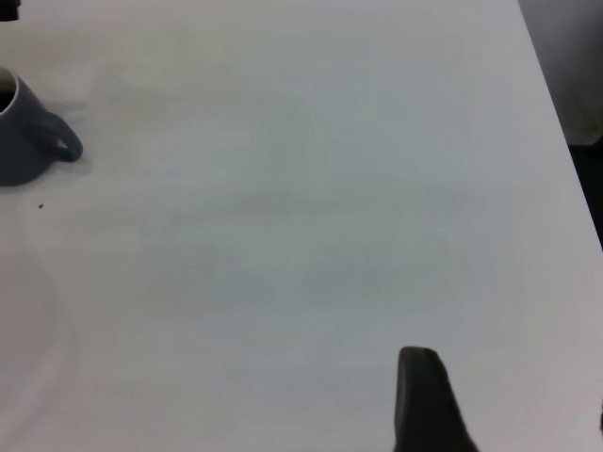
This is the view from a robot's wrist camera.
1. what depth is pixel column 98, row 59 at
I'd say 65.7 centimeters.
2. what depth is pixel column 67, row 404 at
I'd say 46.6 centimeters.
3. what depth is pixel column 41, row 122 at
I'd say 53.4 centimeters.
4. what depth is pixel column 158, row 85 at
I'd say 64.1 centimeters.
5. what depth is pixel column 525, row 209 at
I'd say 57.0 centimeters.
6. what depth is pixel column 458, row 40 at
I'd say 68.7 centimeters.
